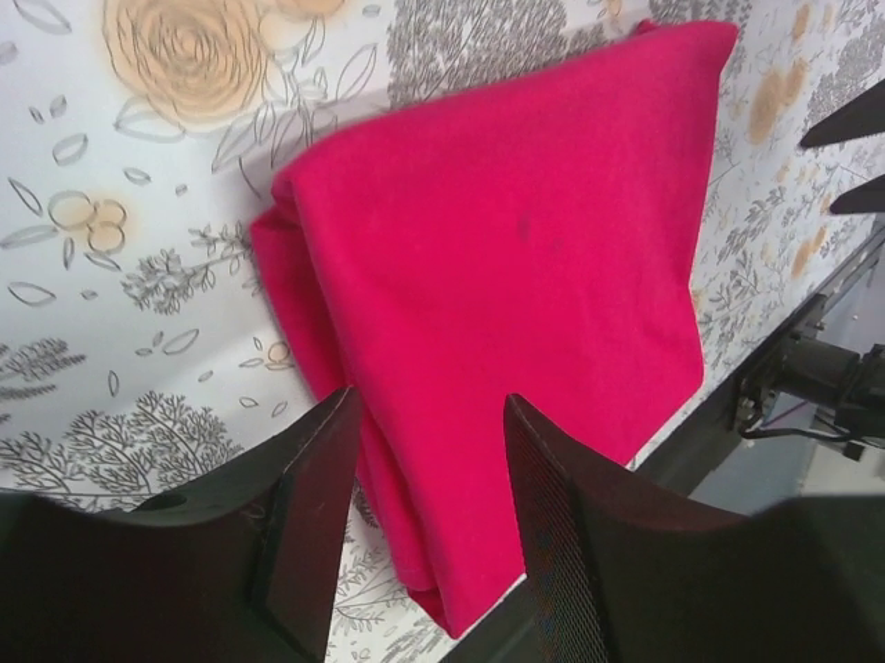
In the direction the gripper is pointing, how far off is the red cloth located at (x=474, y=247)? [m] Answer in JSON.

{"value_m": 0.065}

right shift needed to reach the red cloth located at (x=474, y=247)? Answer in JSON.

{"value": true}

